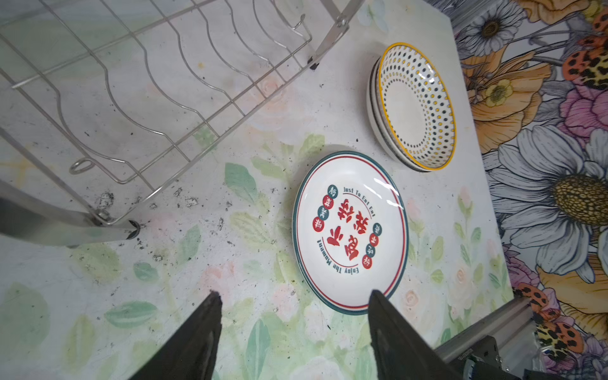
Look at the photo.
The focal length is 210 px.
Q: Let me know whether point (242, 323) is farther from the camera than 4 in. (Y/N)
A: Y
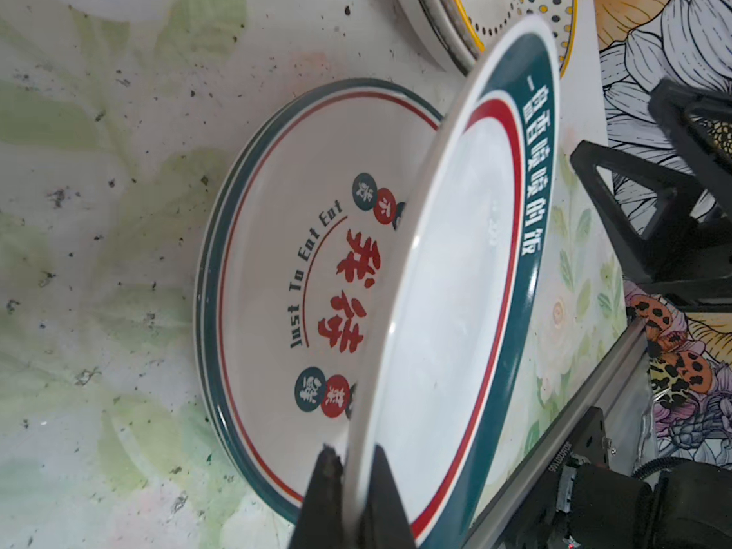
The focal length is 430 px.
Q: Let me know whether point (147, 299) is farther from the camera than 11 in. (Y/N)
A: N
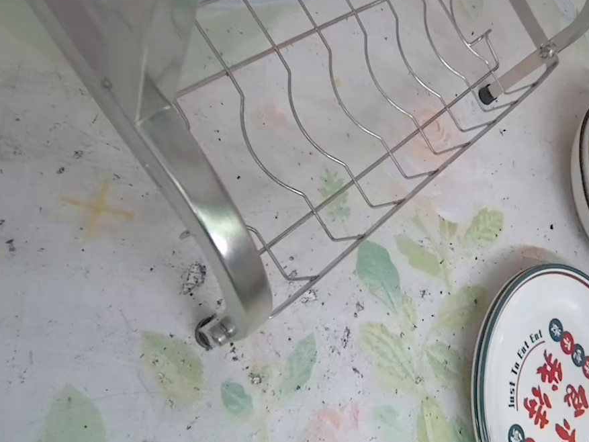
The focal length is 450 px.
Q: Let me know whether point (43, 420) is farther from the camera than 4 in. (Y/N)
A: Y
